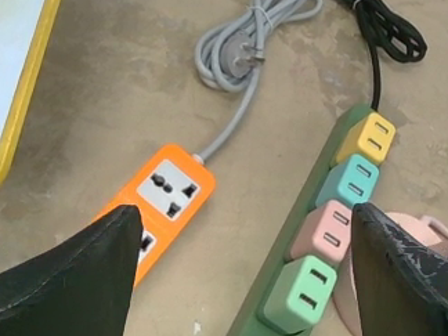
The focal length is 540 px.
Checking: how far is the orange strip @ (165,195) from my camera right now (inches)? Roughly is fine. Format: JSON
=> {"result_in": 15}
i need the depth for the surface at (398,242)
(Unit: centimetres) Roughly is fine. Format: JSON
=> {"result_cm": 11}
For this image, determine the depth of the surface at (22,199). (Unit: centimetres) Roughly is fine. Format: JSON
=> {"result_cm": 37}
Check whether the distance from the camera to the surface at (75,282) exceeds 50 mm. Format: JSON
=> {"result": true}
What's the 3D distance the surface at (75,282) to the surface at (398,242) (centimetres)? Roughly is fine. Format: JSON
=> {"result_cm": 6}
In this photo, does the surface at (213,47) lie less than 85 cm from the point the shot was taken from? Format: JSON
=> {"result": true}
